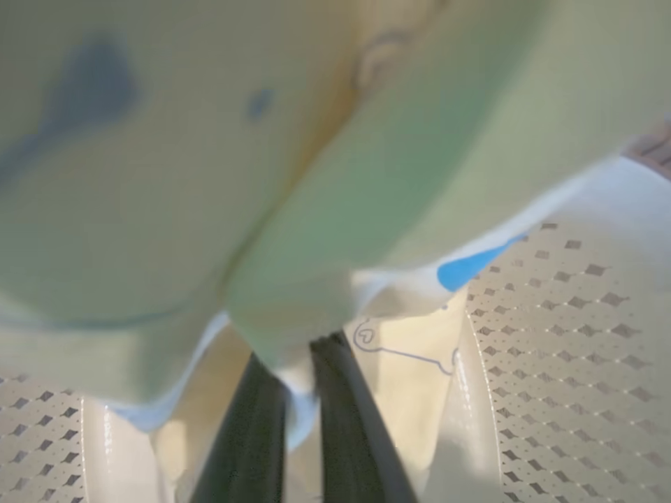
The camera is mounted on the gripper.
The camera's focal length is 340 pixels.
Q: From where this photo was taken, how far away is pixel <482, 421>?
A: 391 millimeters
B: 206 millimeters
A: B: 206 millimeters
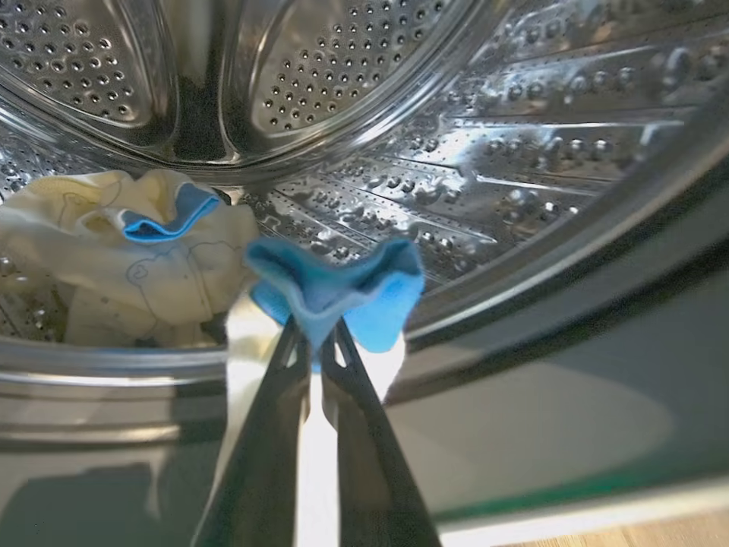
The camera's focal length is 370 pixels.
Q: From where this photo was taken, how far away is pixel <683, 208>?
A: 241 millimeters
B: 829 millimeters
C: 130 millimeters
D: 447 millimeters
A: C: 130 millimeters
